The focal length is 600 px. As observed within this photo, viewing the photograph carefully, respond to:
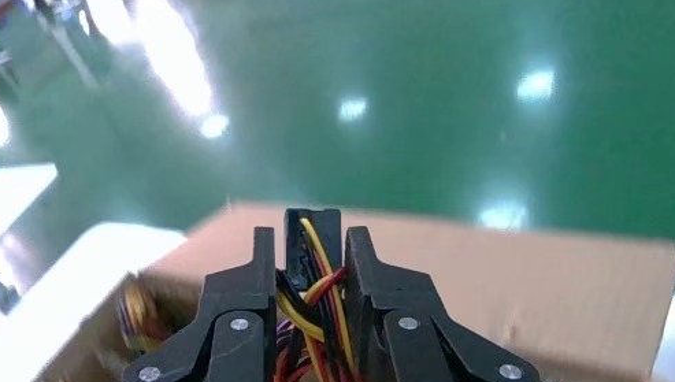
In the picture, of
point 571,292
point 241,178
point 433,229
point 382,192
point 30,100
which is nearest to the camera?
point 571,292

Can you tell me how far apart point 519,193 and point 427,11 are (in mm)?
1467

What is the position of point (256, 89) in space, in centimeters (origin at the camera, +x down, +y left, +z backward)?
(-49.3, 40.5, -295.7)

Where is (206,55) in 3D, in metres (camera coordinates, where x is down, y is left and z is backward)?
(-0.804, 0.792, -3.569)

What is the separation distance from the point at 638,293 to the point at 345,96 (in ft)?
7.59

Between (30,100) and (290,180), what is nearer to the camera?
(290,180)

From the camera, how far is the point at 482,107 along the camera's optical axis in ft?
7.30

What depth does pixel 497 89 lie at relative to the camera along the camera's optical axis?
2.28 metres

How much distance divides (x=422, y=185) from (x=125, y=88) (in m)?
2.33

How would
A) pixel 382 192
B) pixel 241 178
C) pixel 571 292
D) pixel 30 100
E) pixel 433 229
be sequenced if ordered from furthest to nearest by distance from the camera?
pixel 30 100, pixel 241 178, pixel 382 192, pixel 433 229, pixel 571 292

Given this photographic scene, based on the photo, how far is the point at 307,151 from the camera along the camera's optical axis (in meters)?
2.38

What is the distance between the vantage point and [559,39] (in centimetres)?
241.3

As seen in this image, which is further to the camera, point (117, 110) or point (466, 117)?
point (117, 110)

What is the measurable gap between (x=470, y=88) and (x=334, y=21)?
46.84 inches

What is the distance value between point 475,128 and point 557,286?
182.0 centimetres

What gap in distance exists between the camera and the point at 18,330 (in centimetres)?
92.8

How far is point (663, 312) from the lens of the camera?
0.34 metres

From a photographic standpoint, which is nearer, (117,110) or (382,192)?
(382,192)

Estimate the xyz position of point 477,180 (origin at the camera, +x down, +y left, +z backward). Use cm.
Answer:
(-2.9, -42.4, -191.9)

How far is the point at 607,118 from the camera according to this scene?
1955mm

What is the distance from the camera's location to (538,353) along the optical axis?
32.2 centimetres

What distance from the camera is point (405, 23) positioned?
296.9cm

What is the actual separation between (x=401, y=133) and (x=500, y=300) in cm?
191.4
